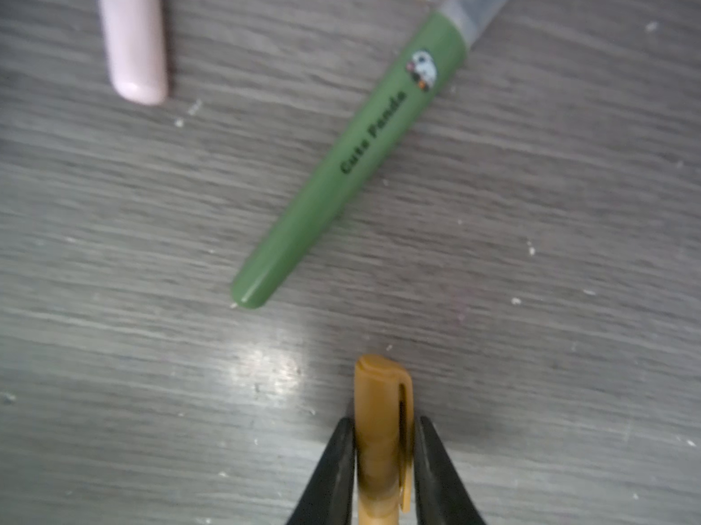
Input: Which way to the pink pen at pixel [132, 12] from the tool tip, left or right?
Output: Left, I think.
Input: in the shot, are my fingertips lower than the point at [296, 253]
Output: Yes.
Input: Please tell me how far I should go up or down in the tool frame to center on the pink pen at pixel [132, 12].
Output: The gripper should go 10.3 centimeters up.
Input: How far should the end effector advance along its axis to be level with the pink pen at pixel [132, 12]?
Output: About 1.8 centimeters.
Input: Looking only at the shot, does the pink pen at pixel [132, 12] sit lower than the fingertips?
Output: No.
